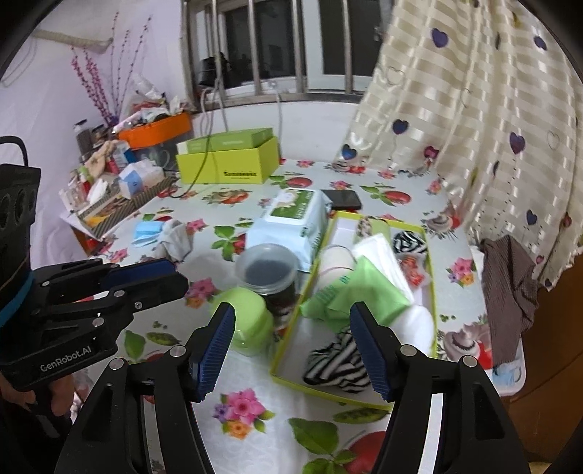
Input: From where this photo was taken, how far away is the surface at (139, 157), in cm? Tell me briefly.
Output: The range from the camera to the surface at (139, 157) is 65.7 cm.
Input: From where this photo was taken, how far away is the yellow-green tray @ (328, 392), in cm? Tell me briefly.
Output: The range from the camera to the yellow-green tray @ (328, 392) is 18.3 cm.
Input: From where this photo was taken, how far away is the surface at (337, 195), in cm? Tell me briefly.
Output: The range from the camera to the surface at (337, 195) is 46.4 cm.
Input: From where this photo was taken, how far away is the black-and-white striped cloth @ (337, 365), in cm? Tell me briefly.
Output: The range from the camera to the black-and-white striped cloth @ (337, 365) is 17.2 cm.
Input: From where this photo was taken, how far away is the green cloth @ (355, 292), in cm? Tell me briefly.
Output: The range from the camera to the green cloth @ (355, 292) is 22.6 cm.
